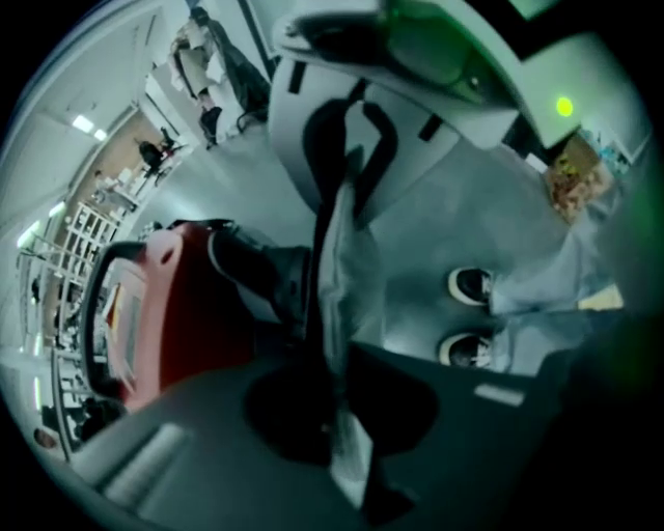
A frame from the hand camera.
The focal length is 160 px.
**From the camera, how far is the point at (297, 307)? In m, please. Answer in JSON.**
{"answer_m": 0.082}

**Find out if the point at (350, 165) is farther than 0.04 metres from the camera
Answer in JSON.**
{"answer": true}

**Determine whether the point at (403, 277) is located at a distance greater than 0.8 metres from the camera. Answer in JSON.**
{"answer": false}

